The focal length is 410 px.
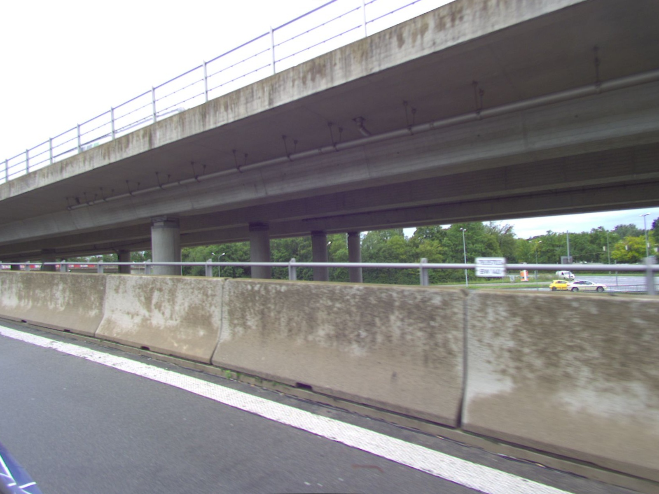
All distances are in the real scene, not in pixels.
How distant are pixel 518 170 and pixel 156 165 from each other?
43.6 ft

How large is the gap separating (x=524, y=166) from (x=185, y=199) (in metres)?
13.2

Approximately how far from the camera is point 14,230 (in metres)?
25.7

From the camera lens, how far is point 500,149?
959 centimetres

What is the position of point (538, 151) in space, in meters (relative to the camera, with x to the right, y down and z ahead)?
(4.78, -2.12, 9.53)

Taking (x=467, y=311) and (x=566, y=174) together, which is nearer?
(x=566, y=174)

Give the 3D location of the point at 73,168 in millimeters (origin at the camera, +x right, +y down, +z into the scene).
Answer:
(-8760, -2627, 13857)

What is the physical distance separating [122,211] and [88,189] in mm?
2242

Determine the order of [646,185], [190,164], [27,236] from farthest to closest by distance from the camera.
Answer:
1. [27,236]
2. [646,185]
3. [190,164]

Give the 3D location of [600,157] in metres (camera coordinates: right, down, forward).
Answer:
(9.44, -3.05, 14.57)

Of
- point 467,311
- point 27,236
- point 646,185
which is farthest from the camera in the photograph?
point 467,311

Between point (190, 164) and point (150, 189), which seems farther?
point (150, 189)

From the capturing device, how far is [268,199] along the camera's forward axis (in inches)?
558

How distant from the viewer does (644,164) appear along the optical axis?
546 inches

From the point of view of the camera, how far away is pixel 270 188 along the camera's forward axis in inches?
534

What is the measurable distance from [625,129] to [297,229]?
25628 mm

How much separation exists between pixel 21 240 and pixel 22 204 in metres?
8.55

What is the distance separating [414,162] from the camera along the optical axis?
10.7m

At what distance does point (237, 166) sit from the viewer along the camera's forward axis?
13843 mm

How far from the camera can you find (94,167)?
511 inches

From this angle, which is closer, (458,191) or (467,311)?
(458,191)

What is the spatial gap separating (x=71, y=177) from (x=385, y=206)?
42.0ft

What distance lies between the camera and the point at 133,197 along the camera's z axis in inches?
613
